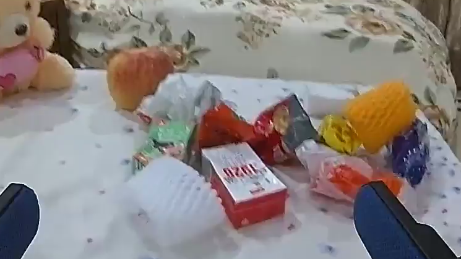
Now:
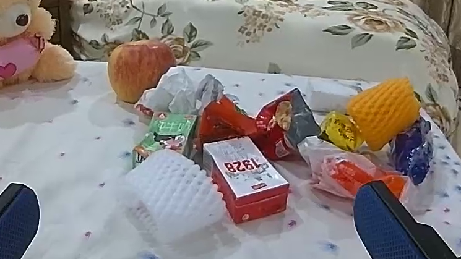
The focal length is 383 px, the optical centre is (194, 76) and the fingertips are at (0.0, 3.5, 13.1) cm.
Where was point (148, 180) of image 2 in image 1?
[149, 186]
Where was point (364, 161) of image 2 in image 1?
[361, 163]
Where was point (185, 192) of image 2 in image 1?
[185, 198]
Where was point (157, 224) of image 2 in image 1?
[158, 229]
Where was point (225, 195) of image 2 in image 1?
[224, 200]
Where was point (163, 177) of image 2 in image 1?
[163, 183]
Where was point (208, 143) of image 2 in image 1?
[207, 149]
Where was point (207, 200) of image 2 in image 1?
[207, 205]
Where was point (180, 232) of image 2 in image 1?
[181, 236]
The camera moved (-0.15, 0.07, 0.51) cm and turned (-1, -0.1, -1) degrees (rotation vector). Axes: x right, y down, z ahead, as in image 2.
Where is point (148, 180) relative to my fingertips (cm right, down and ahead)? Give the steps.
Same point in image 1: (149, 186)
Lens distortion: small
With the camera's turn undone = (149, 186) rotated by (1, 0.1, 1) degrees = (148, 178)
Disparity in y = 178 - 180 = -2 px, too small to triangulate
Depth: about 27.9 cm
Right of the camera: about -3.4 cm
Down from the camera: about 7.8 cm
From the fingertips = (right, down, depth) - fingertips = (-3.4, 7.8, 27.9) - (0.0, 3.5, 13.1) = (-3.4, 4.3, 14.8) cm
Between the fingers? no
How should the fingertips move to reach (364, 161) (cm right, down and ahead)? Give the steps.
Same point in image 1: (361, 163)
Lens distortion: too large to triangulate
Depth: about 30.5 cm
Right of the camera: about 14.8 cm
Down from the camera: about 7.4 cm
From the fingertips = (right, down, depth) - fingertips = (14.8, 7.4, 30.5) - (0.0, 3.5, 13.1) = (14.8, 3.9, 17.4) cm
Between the fingers? no
